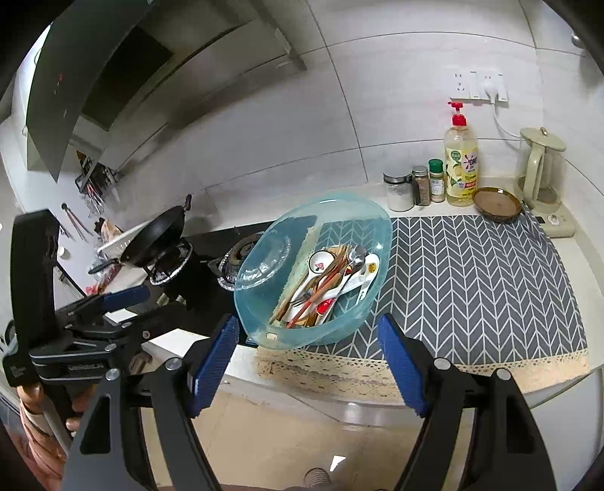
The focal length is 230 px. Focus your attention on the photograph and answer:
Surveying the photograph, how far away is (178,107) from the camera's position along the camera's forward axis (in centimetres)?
47.4

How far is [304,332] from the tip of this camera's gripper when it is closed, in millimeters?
156

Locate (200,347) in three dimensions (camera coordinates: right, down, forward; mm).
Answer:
(-47, 38, 87)

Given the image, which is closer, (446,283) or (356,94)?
(446,283)

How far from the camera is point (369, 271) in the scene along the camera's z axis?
430mm

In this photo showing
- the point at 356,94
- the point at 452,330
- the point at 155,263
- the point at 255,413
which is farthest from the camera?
the point at 255,413

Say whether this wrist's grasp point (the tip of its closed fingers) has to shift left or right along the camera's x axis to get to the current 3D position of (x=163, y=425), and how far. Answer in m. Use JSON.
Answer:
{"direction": "left", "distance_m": 0.045}

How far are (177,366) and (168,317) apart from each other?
70 mm

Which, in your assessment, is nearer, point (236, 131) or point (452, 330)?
point (452, 330)

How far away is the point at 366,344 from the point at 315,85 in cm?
59.0

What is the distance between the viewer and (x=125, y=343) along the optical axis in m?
0.090

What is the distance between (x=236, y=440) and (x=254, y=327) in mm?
1104

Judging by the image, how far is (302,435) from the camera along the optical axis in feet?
2.832

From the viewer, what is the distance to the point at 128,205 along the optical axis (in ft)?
3.291

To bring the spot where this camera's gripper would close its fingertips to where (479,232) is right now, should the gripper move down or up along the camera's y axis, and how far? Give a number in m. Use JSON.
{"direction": "up", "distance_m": 0.094}

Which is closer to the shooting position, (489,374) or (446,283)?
(489,374)

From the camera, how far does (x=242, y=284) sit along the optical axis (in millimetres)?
380

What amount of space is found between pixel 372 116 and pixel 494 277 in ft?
1.531

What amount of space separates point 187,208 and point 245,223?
0.224m

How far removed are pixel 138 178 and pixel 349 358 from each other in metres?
1.138

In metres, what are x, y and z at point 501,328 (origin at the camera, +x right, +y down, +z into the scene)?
(0.312, 0.113, 0.265)

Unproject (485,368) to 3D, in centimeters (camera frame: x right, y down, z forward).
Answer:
(25.7, 16.1, 23.5)

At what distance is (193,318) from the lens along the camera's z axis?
527 millimetres

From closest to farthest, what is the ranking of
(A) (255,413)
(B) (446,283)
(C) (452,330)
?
(C) (452,330) < (B) (446,283) < (A) (255,413)

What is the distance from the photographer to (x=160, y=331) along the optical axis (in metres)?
0.121

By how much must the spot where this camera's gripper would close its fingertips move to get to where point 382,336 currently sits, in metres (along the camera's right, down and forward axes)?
(0.038, 0.004, -0.018)

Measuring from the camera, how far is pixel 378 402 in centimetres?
26.9
